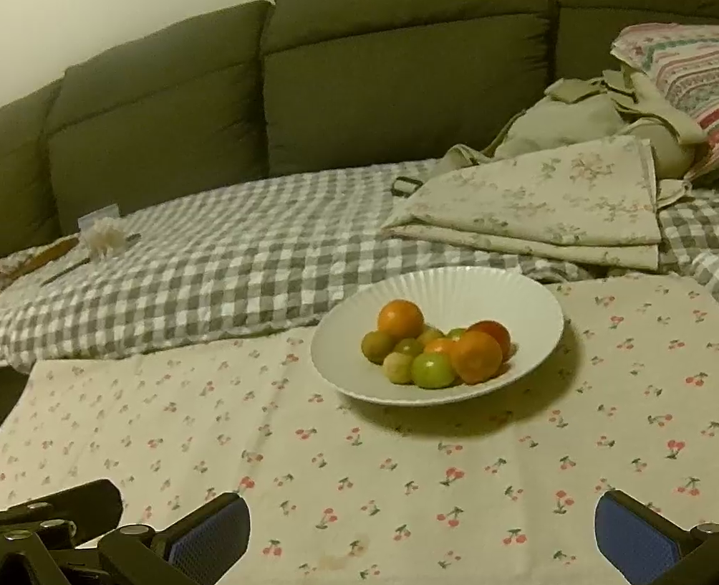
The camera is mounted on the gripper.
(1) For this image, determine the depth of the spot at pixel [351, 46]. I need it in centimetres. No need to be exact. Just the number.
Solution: 99
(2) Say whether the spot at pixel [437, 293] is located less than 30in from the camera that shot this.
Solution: Yep.
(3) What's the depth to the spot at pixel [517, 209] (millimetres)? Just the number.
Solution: 592
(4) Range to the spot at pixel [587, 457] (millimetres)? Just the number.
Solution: 319
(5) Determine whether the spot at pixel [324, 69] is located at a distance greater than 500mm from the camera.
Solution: Yep.
